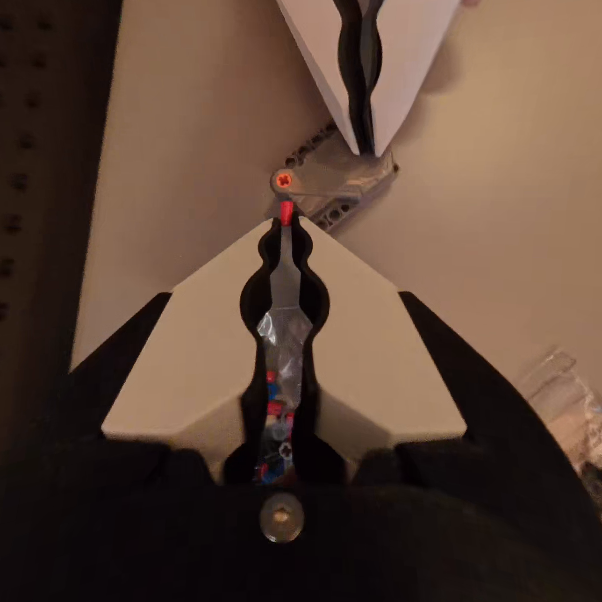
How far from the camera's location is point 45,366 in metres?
0.185

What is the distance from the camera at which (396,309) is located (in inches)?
3.62

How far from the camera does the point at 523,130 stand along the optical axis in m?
0.168

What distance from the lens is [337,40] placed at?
0.117 meters

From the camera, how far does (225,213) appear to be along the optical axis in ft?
0.609

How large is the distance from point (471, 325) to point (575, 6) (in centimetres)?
15.6

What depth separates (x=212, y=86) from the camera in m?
0.185

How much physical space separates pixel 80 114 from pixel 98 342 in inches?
4.69

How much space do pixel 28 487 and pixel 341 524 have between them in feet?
0.150

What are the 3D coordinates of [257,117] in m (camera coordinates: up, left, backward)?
(0.096, 0.023, -0.183)

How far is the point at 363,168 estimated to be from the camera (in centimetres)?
15.4

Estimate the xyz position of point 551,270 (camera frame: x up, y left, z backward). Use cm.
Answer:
(1.5, -10.9, -16.8)

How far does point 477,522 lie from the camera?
0.054m

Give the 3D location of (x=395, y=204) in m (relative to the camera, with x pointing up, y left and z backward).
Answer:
(0.048, -0.045, -0.176)

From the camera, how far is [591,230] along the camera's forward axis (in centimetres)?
16.6
